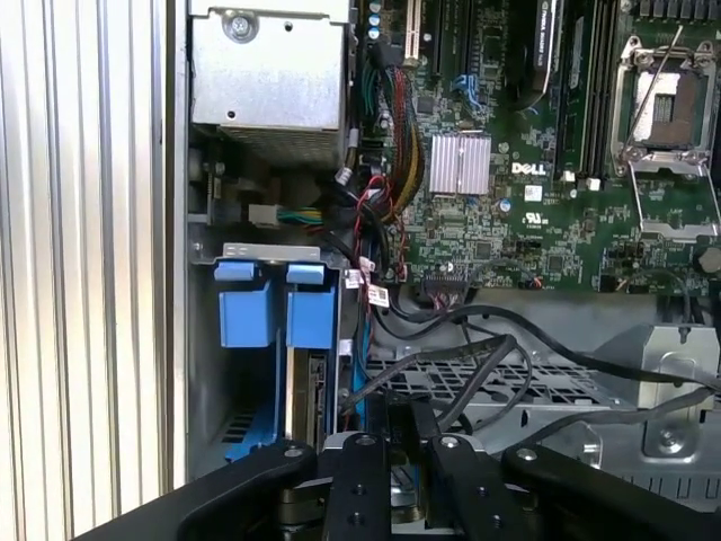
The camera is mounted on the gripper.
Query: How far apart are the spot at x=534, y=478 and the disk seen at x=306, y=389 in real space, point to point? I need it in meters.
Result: 0.136
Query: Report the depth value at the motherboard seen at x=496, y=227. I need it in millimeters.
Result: 343
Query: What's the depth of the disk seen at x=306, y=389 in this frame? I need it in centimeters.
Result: 21.6
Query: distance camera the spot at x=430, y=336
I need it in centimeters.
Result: 36.2
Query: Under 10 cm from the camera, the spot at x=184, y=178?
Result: No.
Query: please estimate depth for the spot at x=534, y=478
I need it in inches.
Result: 3.8
